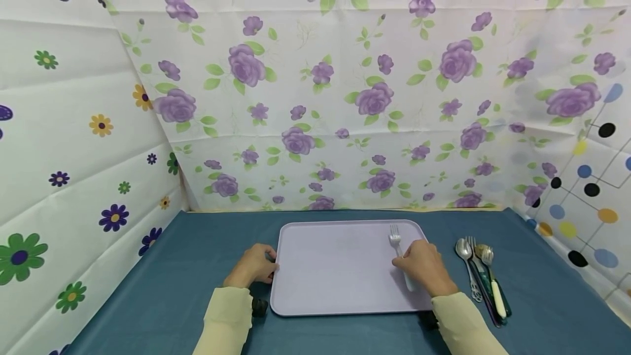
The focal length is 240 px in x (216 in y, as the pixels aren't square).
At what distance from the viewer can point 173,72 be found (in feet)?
1.609

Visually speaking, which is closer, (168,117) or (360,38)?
(360,38)

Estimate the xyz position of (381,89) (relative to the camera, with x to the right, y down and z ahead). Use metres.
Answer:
(0.145, -0.223, 0.546)

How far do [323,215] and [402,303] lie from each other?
33.5 centimetres

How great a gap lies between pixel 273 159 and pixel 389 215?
397 millimetres

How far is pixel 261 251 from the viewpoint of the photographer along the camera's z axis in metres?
0.497

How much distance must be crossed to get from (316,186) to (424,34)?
1.512 feet

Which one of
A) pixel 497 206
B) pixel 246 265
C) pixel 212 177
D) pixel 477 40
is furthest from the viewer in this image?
pixel 497 206

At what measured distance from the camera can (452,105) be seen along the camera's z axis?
57.1cm

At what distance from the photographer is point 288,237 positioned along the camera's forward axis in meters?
0.630

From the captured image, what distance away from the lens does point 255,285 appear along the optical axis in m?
0.504

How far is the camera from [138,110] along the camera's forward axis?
0.490m

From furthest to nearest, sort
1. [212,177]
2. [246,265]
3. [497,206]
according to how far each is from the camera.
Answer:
1. [497,206]
2. [212,177]
3. [246,265]

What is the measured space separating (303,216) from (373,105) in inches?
15.57

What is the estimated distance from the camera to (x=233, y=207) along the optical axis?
738 millimetres

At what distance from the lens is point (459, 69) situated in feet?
1.726

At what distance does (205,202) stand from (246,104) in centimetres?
35.3

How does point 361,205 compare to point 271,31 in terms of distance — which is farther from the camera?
point 361,205

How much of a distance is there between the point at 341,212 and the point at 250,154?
0.329 m

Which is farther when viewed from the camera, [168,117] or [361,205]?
[361,205]

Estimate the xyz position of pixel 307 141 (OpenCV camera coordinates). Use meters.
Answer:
(-0.025, -0.104, 0.612)

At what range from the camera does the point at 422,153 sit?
64.3cm

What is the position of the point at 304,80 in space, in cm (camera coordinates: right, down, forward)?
(-2.7, -23.5, 52.6)
